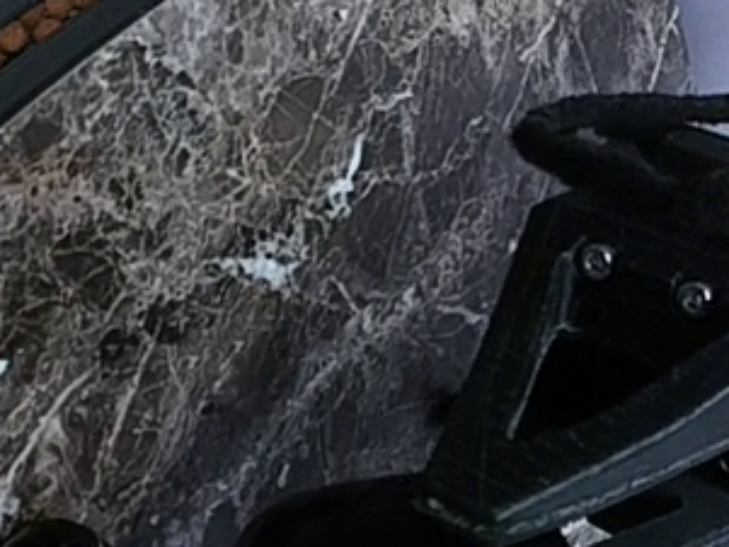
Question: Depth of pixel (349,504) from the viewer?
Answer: I'd say 0.121 m.

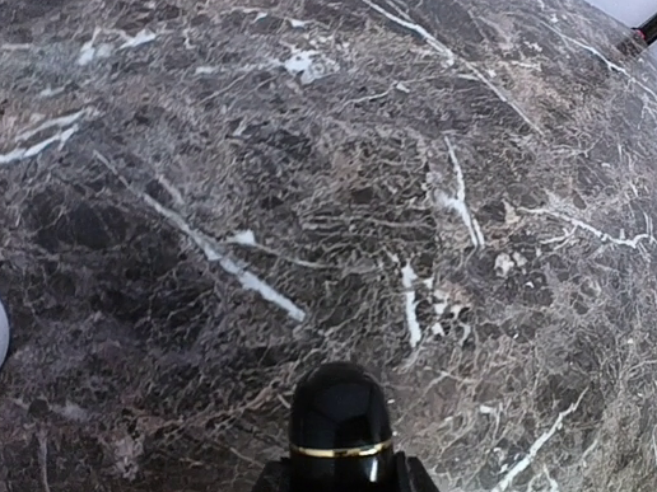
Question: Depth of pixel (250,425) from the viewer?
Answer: I'd say 0.156 m.

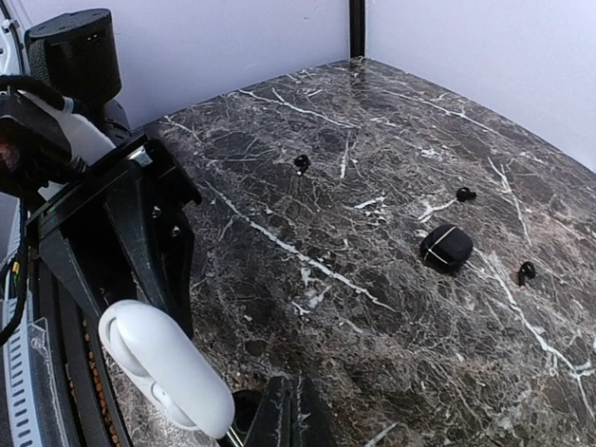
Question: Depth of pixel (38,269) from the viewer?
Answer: I'd say 0.313 m.

